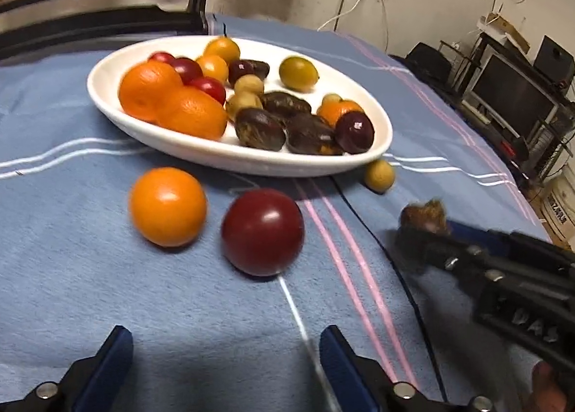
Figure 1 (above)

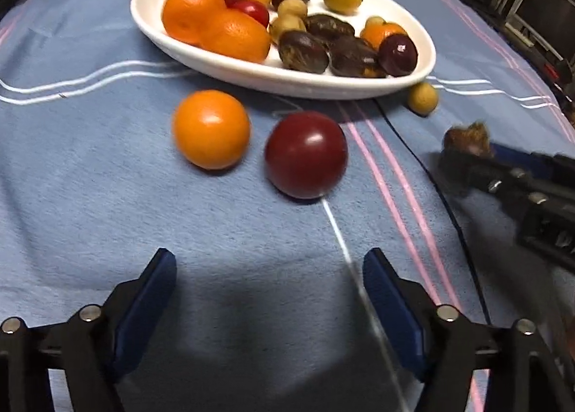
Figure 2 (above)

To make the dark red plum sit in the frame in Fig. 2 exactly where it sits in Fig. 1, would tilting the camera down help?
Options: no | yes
no
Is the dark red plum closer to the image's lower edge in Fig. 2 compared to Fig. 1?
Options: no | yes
no
